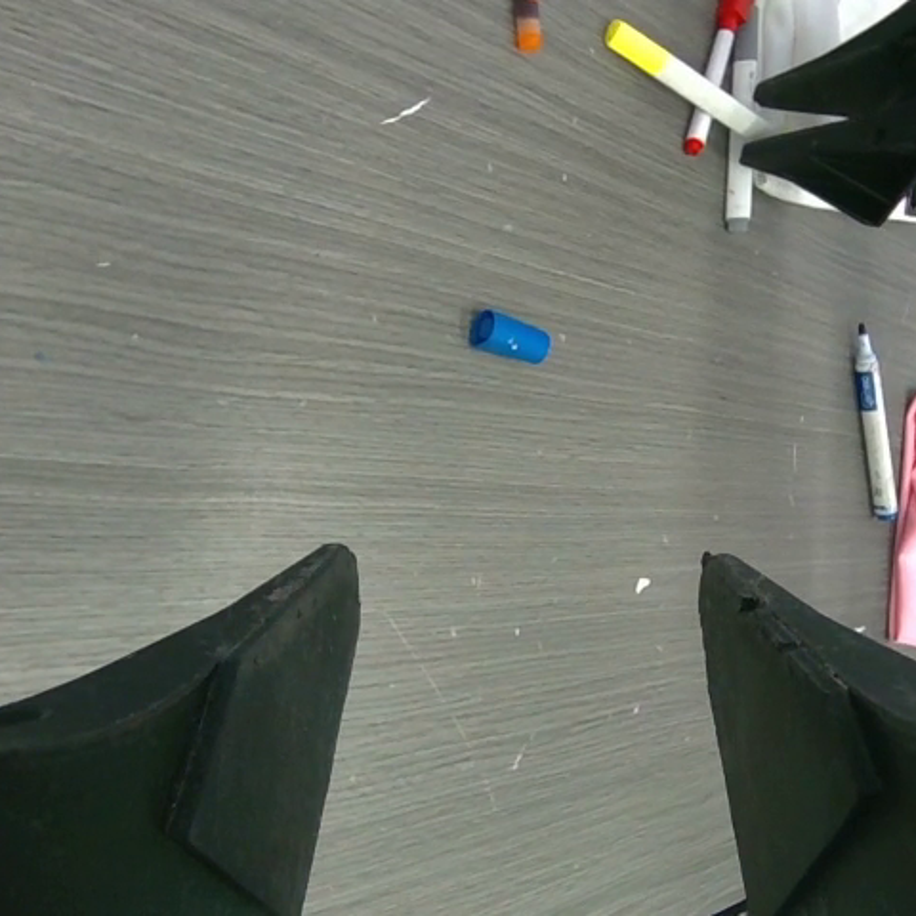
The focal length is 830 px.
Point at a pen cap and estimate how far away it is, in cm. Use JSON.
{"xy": [508, 338], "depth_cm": 33.0}
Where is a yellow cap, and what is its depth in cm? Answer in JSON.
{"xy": [632, 46], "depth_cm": 38.1}
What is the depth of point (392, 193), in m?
0.31
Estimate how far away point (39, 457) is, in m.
0.23
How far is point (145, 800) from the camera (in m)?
0.07
